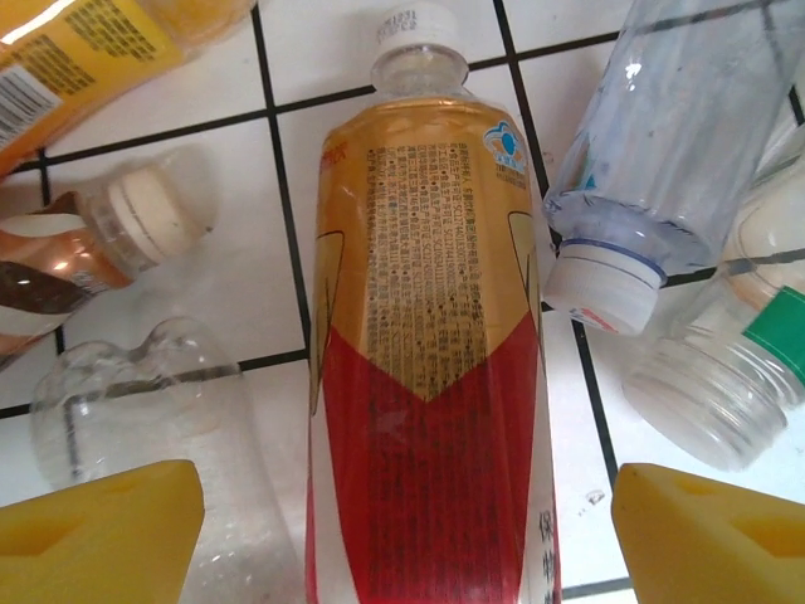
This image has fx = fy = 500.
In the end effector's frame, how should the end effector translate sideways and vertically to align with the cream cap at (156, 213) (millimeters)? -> It's 85mm left and 25mm up in the gripper's frame.
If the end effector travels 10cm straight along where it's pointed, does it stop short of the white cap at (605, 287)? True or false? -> false
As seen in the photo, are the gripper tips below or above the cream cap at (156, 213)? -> The gripper tips appear below the cream cap at (156, 213) in the photo.
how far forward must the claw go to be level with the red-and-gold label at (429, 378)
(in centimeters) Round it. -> Around 3cm forward.
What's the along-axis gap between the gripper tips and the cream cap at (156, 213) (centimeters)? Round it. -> Approx. 10cm.
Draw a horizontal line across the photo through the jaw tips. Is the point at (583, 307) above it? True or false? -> True.
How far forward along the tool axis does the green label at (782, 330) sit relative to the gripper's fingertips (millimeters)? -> It's 47mm.
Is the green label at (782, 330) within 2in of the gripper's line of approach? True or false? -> false
